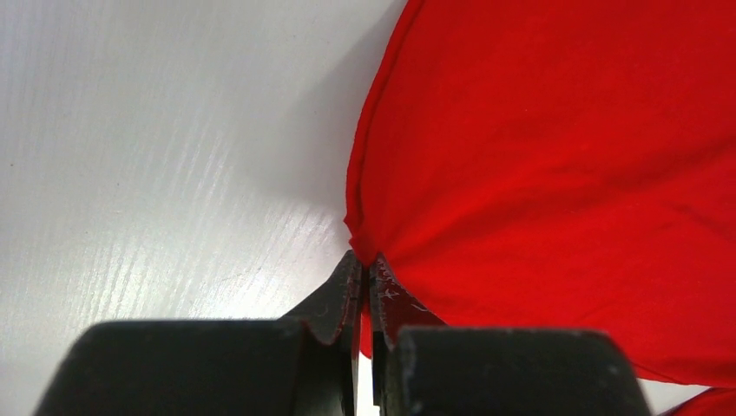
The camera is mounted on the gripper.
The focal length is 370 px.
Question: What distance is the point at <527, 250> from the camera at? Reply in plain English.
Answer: Depth: 17.3 centimetres.

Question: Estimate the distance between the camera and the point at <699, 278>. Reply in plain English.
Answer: Maybe 18.7 centimetres.

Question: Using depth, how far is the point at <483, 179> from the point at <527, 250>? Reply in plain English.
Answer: I'd say 4.3 centimetres.

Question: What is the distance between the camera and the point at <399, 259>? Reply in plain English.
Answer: Looks like 16.6 centimetres.

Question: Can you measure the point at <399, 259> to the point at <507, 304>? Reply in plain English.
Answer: Approximately 6.3 centimetres.

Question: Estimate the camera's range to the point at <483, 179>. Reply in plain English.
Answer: Around 15.7 centimetres.

